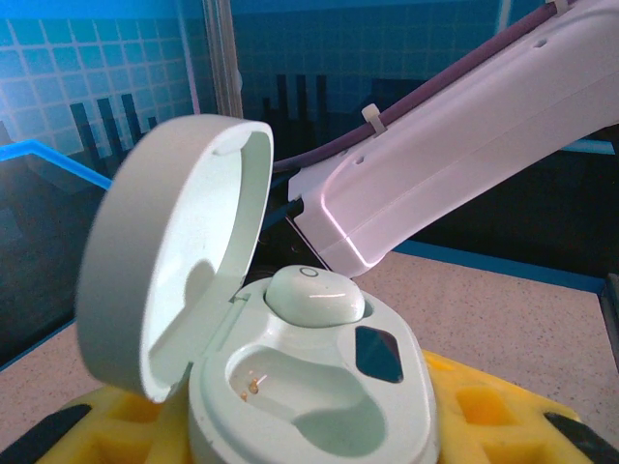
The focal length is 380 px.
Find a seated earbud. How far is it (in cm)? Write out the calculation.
Position in the image: (315, 294)
Edges: (266, 289), (365, 308)
Apparent span = √((365 − 266)² + (308 − 289)²) = 101 px
Physical span ≈ 2.0 cm
Distance from the camera = focal length × physical span ÷ apparent span = 380 × 2.0 ÷ 101 = 7.5 cm
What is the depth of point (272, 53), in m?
0.71
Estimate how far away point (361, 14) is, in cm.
61.3
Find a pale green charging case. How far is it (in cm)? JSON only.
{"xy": [387, 406], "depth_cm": 5.5}
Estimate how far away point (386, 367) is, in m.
0.06
